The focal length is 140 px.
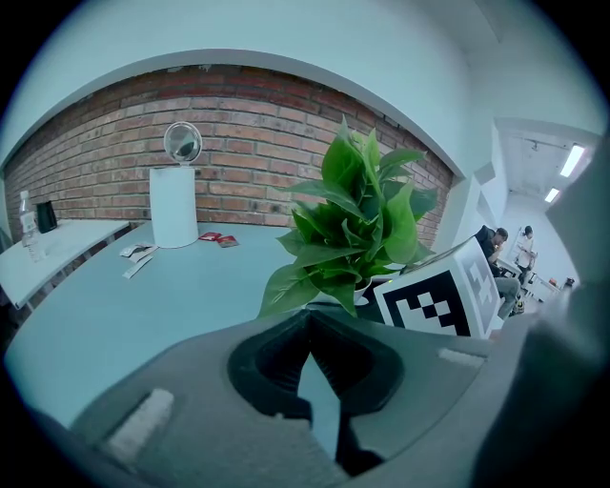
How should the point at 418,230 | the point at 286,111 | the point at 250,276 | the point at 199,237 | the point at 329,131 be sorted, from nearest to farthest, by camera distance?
the point at 250,276
the point at 199,237
the point at 286,111
the point at 329,131
the point at 418,230

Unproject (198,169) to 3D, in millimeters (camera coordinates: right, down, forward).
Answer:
(-422, -287, 453)

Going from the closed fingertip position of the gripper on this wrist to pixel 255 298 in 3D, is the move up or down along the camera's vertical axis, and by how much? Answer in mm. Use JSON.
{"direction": "down", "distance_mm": 52}

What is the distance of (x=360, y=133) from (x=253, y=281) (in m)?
0.775

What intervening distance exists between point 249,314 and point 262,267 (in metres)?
0.139

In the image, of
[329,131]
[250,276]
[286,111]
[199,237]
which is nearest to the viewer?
[250,276]

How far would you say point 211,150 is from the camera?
17.36 inches

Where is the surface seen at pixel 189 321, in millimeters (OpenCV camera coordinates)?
(-178, 122, 167)

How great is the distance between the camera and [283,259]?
39.1 centimetres

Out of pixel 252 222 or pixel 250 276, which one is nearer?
pixel 250 276

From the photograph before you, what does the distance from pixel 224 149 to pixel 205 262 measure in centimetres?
44.2

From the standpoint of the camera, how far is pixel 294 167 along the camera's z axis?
0.567 meters

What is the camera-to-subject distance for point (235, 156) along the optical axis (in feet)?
1.581

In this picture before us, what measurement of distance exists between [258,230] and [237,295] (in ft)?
1.173

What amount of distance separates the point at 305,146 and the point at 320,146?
70mm

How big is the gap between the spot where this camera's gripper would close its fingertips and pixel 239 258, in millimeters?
304

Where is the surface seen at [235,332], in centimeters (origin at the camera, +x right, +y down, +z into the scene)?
(-4.0, 5.2, 7.0)

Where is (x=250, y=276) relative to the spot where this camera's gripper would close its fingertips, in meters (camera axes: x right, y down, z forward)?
(-0.130, 0.024, 0.189)

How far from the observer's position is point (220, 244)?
39.7cm

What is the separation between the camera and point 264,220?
0.618 meters

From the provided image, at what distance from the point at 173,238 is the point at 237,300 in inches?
11.17

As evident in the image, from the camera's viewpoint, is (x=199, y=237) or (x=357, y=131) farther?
(x=357, y=131)

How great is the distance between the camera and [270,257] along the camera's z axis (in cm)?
38.9

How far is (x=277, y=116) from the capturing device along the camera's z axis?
1.513 ft

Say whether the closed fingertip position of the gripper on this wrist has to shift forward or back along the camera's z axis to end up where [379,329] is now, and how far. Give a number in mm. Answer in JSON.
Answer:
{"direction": "back", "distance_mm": 37}

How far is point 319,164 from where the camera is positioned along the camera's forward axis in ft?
1.939
